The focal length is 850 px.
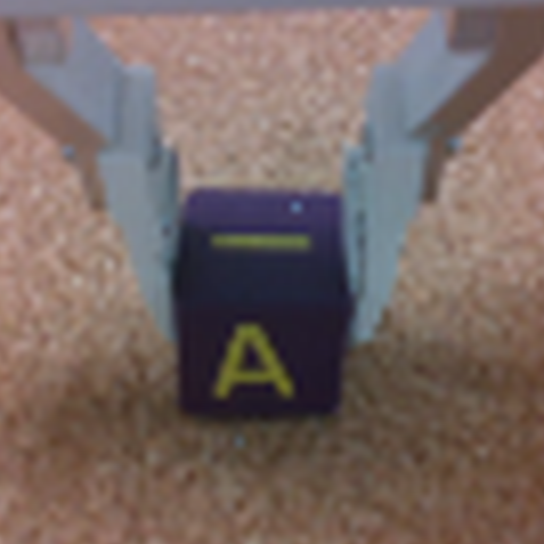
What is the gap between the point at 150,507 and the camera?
0.563 ft

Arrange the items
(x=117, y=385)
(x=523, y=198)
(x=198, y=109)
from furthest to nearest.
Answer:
(x=198, y=109), (x=523, y=198), (x=117, y=385)

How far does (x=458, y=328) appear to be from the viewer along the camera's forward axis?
0.20 m

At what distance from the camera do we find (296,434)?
0.18m

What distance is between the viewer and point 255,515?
16.9 cm

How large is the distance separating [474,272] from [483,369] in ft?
0.10

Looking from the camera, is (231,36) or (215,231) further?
(231,36)

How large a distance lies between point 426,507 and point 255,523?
34 millimetres

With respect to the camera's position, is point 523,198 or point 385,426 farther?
point 523,198

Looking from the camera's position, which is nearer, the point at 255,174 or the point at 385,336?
the point at 385,336

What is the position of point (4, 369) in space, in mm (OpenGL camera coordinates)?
(-61, -22, -198)

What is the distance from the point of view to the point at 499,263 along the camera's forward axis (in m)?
0.22

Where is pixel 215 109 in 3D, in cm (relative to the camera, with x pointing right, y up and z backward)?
(-1.8, 5.1, -26.9)

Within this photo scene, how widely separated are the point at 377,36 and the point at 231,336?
0.529 feet

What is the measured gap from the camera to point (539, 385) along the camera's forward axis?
18.9 centimetres

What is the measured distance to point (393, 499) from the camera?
0.559 feet

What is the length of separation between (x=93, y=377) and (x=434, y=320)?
8.1 cm

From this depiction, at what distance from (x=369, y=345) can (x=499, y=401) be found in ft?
0.10

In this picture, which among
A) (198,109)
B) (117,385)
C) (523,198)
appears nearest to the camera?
(117,385)

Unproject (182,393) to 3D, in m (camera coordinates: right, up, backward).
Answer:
(-0.019, -0.027, -0.186)

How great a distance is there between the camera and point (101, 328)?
20.6 centimetres

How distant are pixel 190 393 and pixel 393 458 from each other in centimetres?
4.6

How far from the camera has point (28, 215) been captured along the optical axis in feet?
0.78
